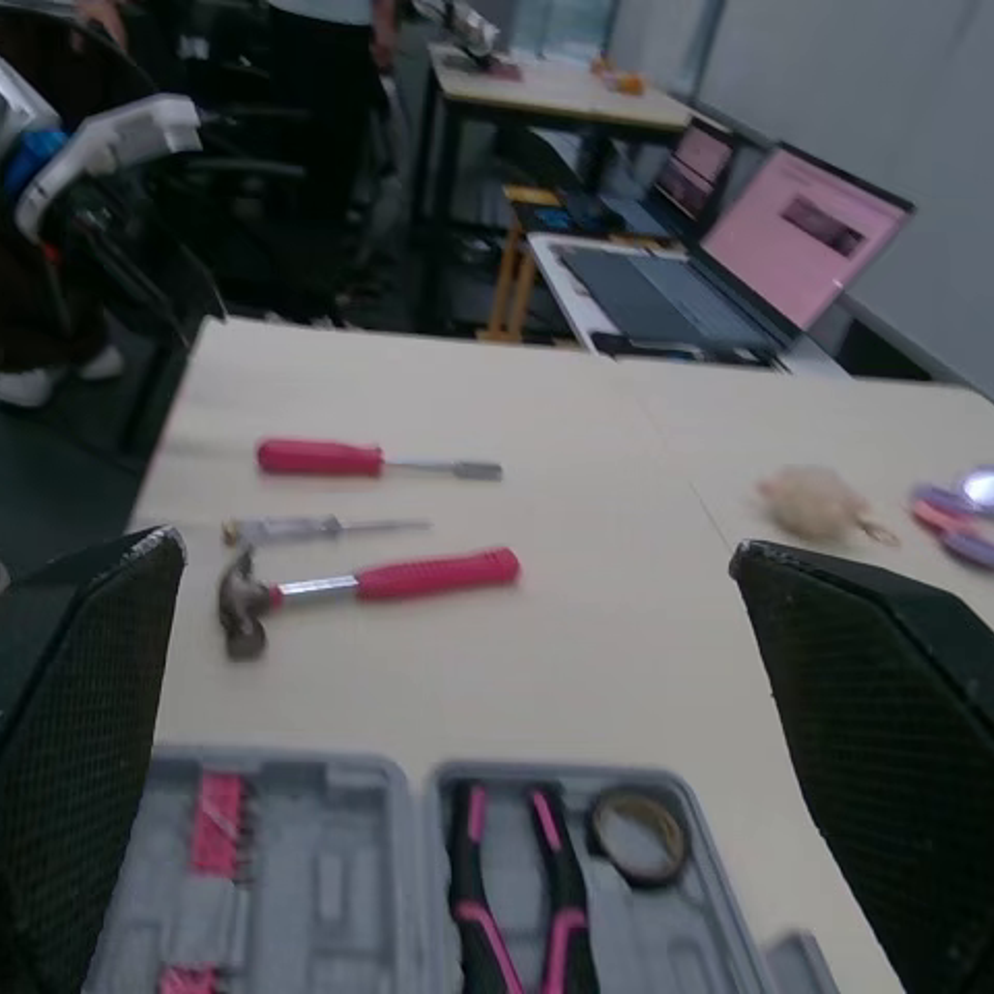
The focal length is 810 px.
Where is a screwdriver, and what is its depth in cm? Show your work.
Position in the image: (307, 456)
Edge pixels: (257, 455), (497, 465)
Span in the image = √((497 - 257)² + (465 - 455)²) = 240 px
Real span ≈ 17.3 cm
Distance from the camera = focal length · real span / span in the image = 810 · 17.3 / 240 = 58.4 cm
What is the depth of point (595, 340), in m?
1.051
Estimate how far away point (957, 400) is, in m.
0.815
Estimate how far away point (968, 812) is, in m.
0.063
